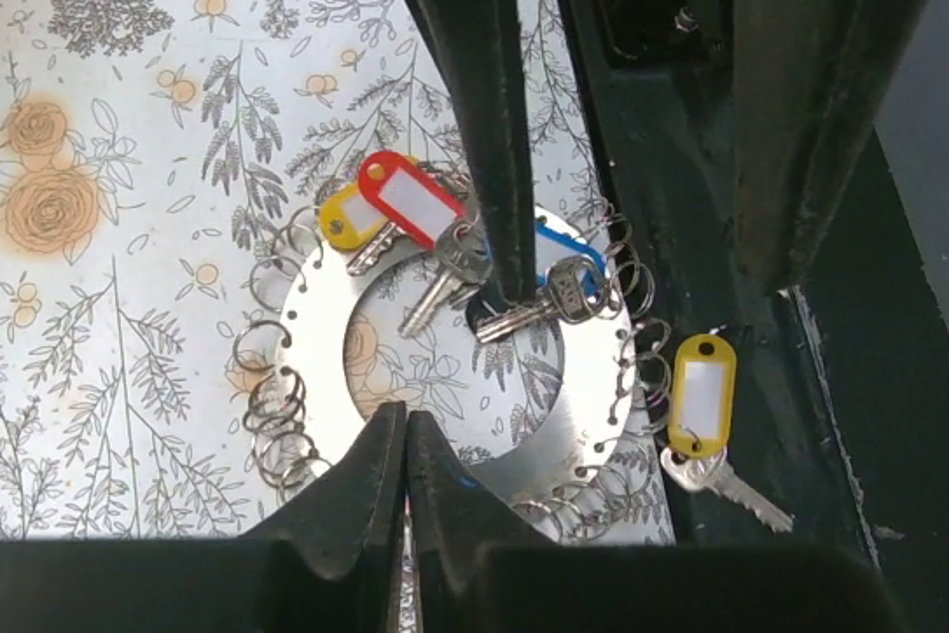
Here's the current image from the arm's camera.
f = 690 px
When the gripper slides sideways to push the yellow key @ 696,429, which side of the gripper trails, left or right, from the camera's view?
(A) left
(B) right
Answer: A
If the yellow key @ 696,429 slid steadily rightward across the picture while the red key @ 404,194 stayed put, would their side-to-side gap shrink at first?
(A) no
(B) yes
Answer: A
